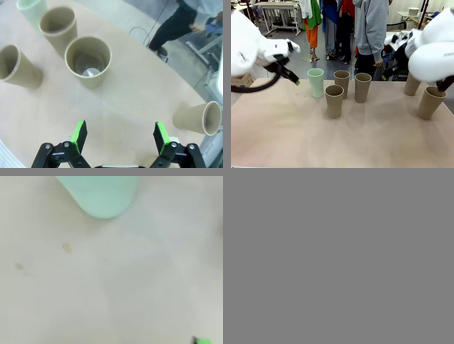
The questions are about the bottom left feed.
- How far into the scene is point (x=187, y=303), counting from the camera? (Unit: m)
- 0.332 metres
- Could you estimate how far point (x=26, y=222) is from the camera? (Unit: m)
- 0.346 metres
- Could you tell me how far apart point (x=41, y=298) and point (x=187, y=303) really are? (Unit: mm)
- 162 millimetres
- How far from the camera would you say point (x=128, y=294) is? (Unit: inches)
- 13.2 inches
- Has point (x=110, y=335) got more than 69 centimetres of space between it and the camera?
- no
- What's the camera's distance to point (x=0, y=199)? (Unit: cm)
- 35.0 centimetres
